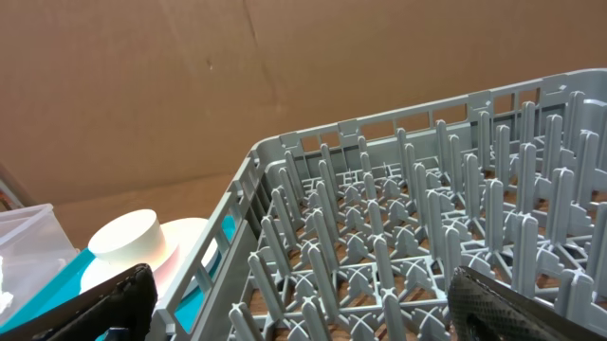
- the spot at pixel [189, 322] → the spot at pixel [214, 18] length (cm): 48
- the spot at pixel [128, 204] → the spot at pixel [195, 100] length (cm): 29
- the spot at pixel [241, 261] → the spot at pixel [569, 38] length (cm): 59
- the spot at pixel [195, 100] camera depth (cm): 62
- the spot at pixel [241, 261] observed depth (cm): 35
